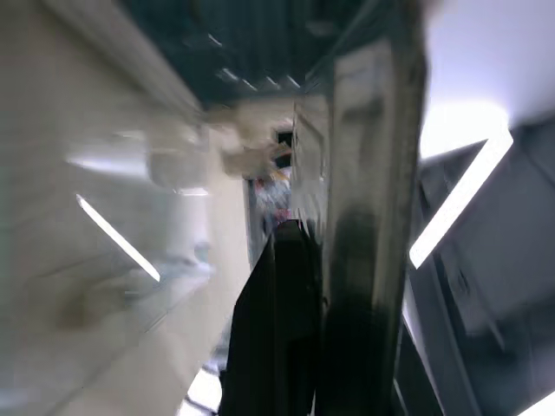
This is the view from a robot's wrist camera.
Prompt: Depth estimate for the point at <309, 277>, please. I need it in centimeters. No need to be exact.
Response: Approximately 6 cm

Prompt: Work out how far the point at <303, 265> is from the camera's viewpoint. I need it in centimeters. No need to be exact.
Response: Approximately 7 cm

